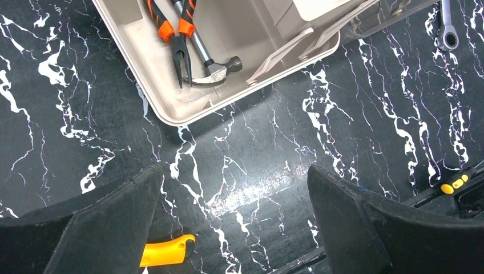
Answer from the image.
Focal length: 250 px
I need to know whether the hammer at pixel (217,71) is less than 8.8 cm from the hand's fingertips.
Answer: No.
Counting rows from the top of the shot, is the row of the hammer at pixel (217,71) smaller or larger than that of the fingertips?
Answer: Smaller.
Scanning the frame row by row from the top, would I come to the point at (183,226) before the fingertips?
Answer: No.
